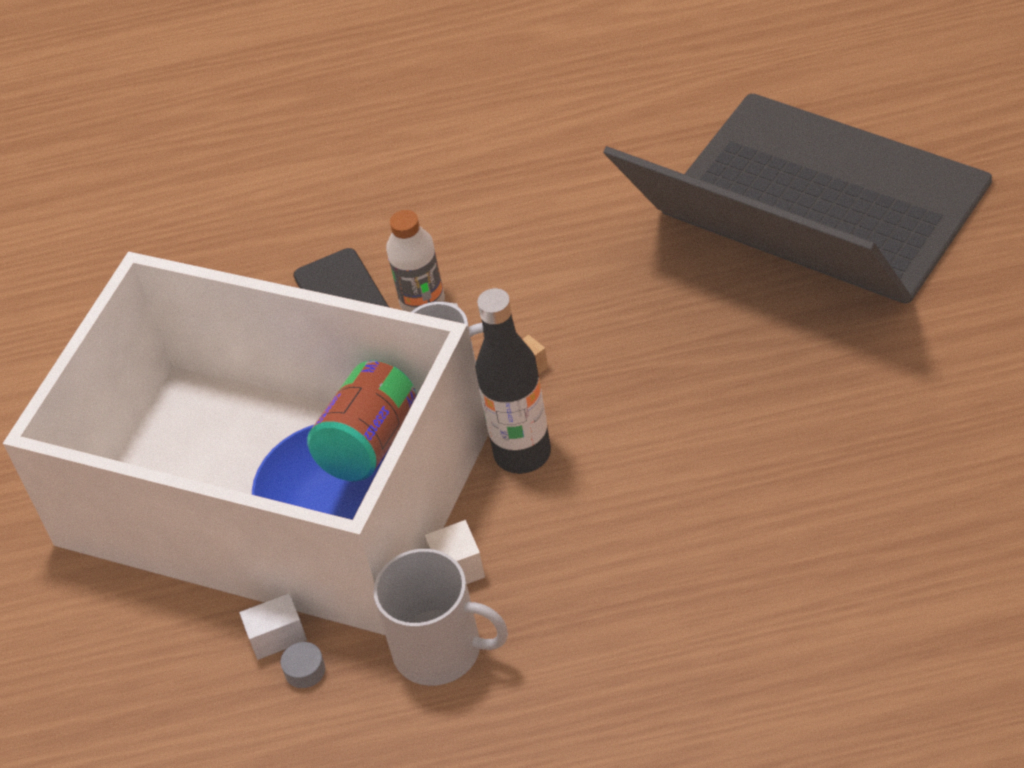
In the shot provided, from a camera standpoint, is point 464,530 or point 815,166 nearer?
point 464,530

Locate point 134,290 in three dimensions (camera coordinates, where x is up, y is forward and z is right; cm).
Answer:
(9.7, 215.3, -39.0)

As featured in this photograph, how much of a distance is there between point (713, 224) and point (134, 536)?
0.70m

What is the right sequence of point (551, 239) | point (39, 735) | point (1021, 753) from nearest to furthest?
point (1021, 753)
point (39, 735)
point (551, 239)

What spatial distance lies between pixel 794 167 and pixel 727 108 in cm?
13.8

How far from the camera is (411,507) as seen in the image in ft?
6.53

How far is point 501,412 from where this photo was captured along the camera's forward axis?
204.4 cm

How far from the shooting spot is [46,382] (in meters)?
2.05

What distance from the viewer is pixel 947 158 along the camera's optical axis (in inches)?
91.04

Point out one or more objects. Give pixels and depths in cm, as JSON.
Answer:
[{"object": "block", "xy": [273, 626], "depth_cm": 199.0}, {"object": "laptop", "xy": [820, 188], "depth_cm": 230.5}]

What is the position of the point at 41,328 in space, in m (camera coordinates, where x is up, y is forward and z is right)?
(0.062, 2.331, -0.526)

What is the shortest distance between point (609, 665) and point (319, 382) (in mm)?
453

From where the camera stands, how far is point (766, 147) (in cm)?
235.8

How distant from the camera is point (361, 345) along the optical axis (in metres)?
2.10

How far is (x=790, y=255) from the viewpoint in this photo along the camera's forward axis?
2.23 m

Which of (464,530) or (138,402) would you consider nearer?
(464,530)

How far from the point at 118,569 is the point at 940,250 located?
36.39 inches

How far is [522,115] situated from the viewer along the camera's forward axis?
2458mm
